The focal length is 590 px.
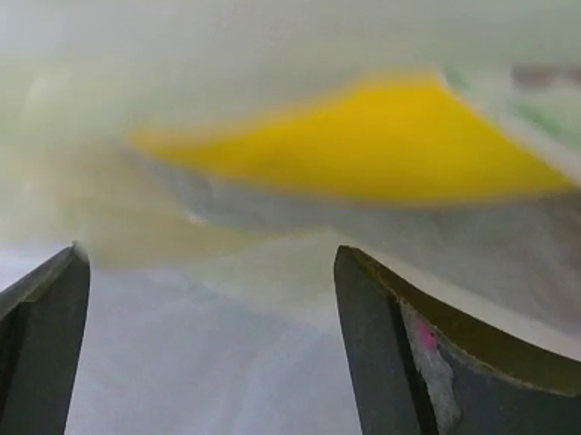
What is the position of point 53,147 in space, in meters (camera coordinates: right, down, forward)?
(-0.076, -0.023, 0.180)

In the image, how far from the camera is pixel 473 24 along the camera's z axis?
0.151 meters

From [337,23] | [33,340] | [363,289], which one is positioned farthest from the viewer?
[337,23]

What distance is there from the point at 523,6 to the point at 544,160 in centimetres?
3.9

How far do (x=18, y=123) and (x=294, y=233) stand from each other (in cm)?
9.5

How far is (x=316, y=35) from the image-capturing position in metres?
0.156

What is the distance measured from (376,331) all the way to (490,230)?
75 mm

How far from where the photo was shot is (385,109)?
0.159m

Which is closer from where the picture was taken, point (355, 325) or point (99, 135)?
point (355, 325)

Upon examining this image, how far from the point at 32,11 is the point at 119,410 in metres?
0.155

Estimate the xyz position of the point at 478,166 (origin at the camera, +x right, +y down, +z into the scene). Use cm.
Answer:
(4.9, -1.4, 16.2)

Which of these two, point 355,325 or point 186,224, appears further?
point 186,224

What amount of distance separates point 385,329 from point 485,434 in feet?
0.127

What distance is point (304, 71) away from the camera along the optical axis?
6.32 inches

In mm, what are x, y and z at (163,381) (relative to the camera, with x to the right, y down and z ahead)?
(-48, 62, 221)

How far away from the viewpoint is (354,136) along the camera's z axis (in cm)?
16.4

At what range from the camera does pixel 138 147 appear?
177mm

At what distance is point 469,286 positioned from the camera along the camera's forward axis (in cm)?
18.4

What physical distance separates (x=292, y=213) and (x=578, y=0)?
92mm

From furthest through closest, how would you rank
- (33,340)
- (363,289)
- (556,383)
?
(363,289)
(33,340)
(556,383)

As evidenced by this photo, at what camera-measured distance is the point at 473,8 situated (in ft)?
0.489

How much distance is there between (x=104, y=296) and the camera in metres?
0.206
